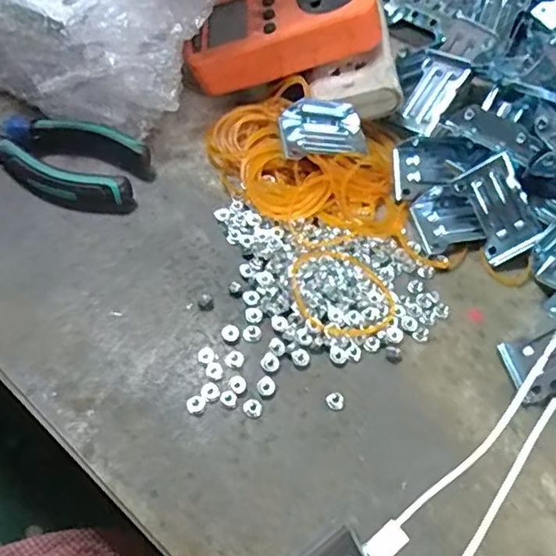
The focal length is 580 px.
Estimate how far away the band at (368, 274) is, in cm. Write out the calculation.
Endpoints: (291, 294), (392, 294)
Real size ~ 5.7 cm
Size in pixels = 392 - 291 = 101 px
Depth = focal length * real size / size in pixels = 580 * 5.7 / 101 = 32.7 cm
